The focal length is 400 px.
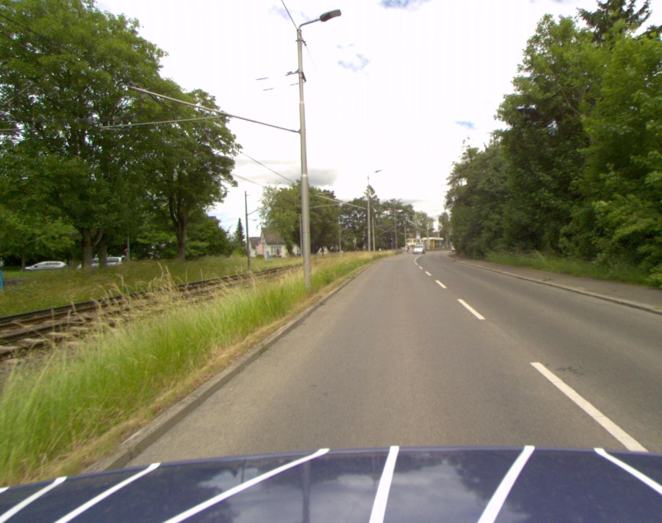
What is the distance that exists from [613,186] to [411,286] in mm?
7876

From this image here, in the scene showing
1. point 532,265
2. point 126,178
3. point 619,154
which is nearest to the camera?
point 619,154

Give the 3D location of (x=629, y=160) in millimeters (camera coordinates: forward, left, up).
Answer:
(12722, -10780, 3623)

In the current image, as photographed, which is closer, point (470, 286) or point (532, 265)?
point (470, 286)

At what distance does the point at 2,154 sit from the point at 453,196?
4018cm

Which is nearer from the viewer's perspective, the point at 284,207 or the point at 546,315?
the point at 546,315

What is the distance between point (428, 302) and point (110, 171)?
22.3m

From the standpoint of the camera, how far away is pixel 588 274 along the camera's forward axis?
13724mm

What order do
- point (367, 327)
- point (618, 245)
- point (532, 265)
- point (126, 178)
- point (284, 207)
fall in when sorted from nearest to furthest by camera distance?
point (367, 327) < point (618, 245) < point (532, 265) < point (126, 178) < point (284, 207)

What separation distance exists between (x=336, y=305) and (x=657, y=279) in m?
8.76

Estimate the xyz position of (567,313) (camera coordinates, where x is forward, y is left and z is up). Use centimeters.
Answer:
(843, -546, -120)

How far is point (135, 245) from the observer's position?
191 ft

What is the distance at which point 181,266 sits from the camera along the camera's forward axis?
35368 millimetres

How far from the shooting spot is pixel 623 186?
11.8 meters

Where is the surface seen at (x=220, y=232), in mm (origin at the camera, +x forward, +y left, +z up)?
(66028, 16463, 4604)

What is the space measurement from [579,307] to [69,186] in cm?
2454

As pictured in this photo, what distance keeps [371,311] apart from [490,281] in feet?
27.1

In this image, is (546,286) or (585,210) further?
(585,210)

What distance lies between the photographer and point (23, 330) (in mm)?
12666

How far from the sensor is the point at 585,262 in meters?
13.8

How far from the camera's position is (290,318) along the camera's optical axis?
9507 mm

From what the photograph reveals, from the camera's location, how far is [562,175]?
1723cm

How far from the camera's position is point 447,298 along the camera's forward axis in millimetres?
11483
